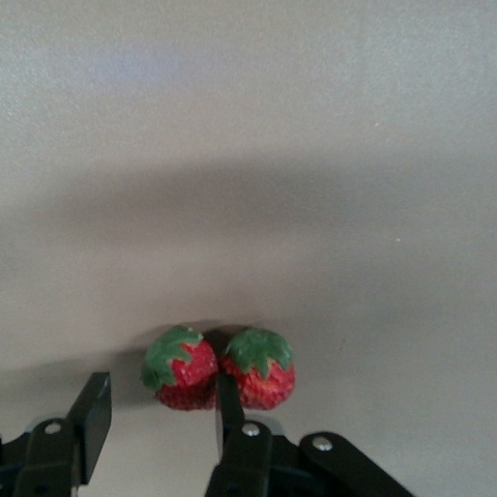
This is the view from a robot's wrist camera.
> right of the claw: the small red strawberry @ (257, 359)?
Yes
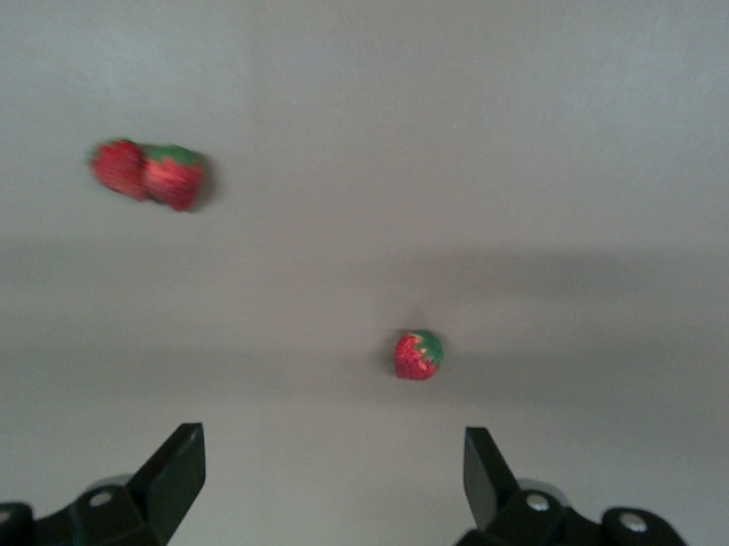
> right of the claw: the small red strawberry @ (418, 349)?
Yes
